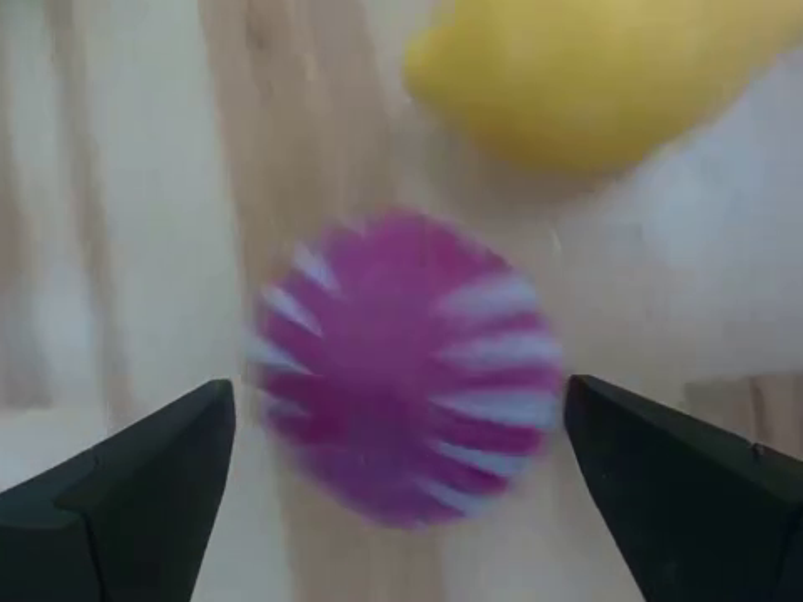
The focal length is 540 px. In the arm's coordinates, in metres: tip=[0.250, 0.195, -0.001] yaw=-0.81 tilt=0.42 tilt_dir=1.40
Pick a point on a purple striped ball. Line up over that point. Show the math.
Purple striped ball: pixel (405, 350)
Spot straight below the gripper: (402, 396)
Error right in the image ≈ 0.004 m
Error up in the image ≈ 0.011 m
Image right, in the arm's axes = (cos(yaw), sin(yaw)) = (cos(-0.81), sin(-0.81)) = (0.689, -0.724)
Image up, in the arm's axes = (-sin(yaw), cos(yaw)) = (0.724, 0.689)
Move = error right × image right + error up × image up = 0.004 × (0.689, -0.724) + 0.011 × (0.724, 0.689) = (0.011, 0.005) m
Goal = tip + move = (0.250, 0.195) + (0.011, 0.005) = (0.261, 0.200) m
Distance to move = √(0.011² + 0.005²) = 0.012 m
Already lined up (within 0.02 m)? 0.012 < 0.02, so yes
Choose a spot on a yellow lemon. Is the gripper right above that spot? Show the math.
Yellow lemon: pixel (572, 81)
Spot straight below the gripper: (402, 396)
Error right in the image ≈ 0.029 m
Error up in the image ≈ 0.052 m
Image right, in the arm's axes = (cos(yaw), sin(yaw)) = (cos(-0.81), sin(-0.81)) = (0.689, -0.724)
Image up, in the arm's axes = (-sin(yaw), cos(yaw)) = (0.724, 0.689)
Move = error right × image right + error up × image up = 0.029 × (0.689, -0.724) + 0.052 × (0.724, 0.689) = (0.058, 0.015) m
Goal = tip + move = (0.250, 0.195) + (0.058, 0.015) = (0.308, 0.210) m
Distance to move = √(0.058² + 0.015²) = 0.060 m
Lined up (within 0.02 m)? 0.060 ≥ 0.02, so no
